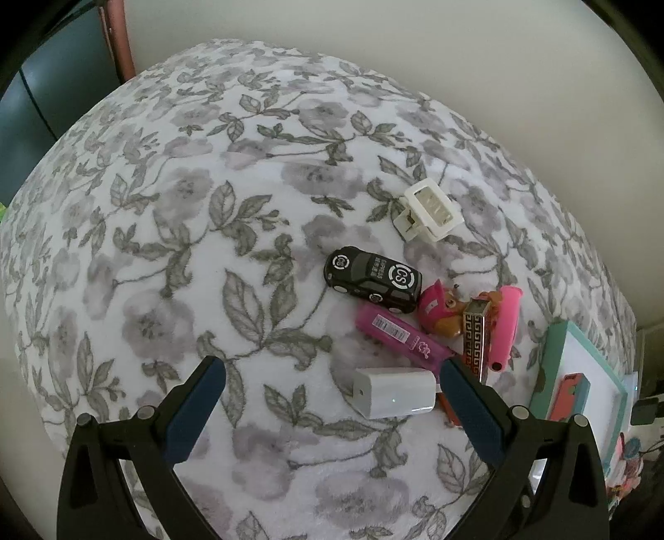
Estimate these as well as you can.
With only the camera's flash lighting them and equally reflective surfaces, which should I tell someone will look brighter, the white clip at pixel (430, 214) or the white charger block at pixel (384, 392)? The white charger block.
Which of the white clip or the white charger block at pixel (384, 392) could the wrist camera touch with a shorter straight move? The white charger block.
